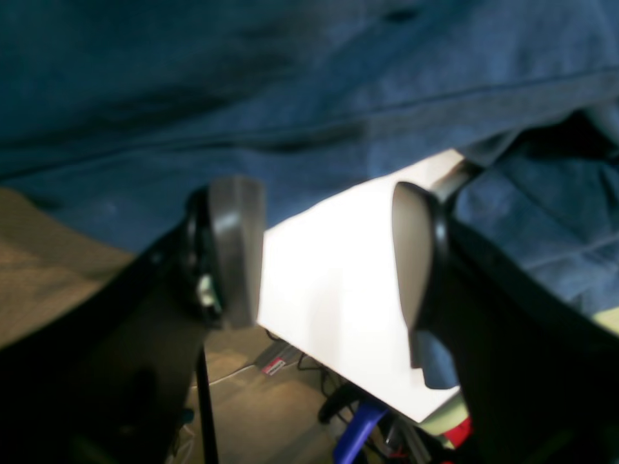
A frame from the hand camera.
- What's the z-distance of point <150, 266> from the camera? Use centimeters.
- Close to 7.7 cm.
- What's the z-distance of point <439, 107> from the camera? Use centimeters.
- Close to 10.6 cm.
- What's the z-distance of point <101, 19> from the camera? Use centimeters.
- Close to 8.7 cm.
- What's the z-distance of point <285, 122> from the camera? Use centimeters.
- Close to 10.5 cm.
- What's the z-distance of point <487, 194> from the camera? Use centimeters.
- Close to 15.5 cm.
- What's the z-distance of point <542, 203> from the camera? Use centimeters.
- Close to 15.2 cm.
